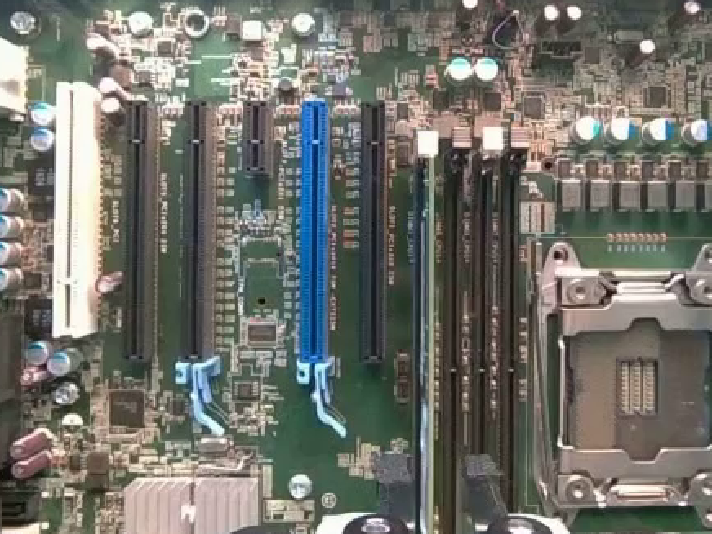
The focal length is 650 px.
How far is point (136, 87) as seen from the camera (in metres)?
0.236

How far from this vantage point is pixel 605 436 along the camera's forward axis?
0.229 metres

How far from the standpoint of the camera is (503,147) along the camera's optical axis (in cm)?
22.3

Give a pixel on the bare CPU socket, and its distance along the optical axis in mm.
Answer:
(637,382), 229 mm

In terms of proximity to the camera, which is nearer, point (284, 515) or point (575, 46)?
point (575, 46)

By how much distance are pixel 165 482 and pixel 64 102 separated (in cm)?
13.6

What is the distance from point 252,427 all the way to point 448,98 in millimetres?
138

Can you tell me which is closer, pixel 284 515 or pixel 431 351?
pixel 431 351

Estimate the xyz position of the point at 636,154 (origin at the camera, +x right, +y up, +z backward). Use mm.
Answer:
(103, 41, -227)

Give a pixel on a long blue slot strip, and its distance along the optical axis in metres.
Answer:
[311, 235], 0.226 metres

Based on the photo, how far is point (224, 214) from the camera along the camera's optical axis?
23.6 centimetres

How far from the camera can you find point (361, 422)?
236 millimetres

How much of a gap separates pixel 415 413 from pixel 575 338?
6.4 cm

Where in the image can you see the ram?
[422,317]

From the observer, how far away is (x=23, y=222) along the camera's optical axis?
23.8cm

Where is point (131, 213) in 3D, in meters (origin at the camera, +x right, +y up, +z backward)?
(-0.077, 0.019, -0.227)

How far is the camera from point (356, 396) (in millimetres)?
236

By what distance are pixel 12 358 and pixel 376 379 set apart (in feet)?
0.414

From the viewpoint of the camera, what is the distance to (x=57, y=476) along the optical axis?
0.794ft
